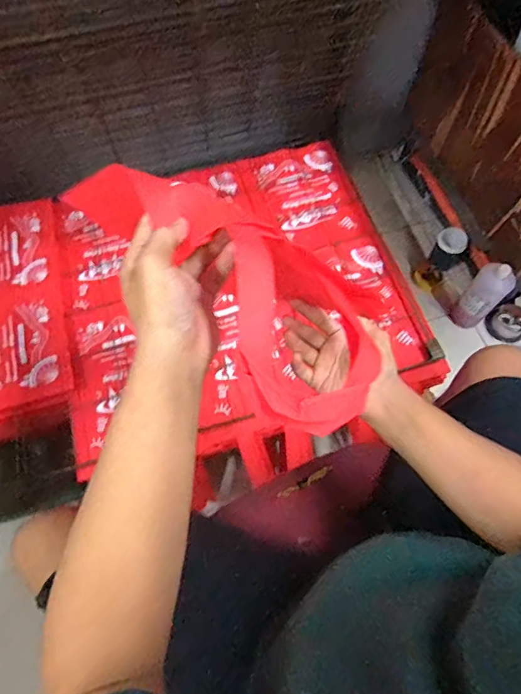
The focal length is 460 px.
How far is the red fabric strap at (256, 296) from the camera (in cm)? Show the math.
Edges: (112, 164), (359, 415)
Actual size ≈ 25.9 cm
Size in pixels = √((359 − 112)² + (415 − 164)²) = 352 px
Depth = focal length × actual size ÷ size in pixels = 460 × 25.9 ÷ 352 = 33.8 cm
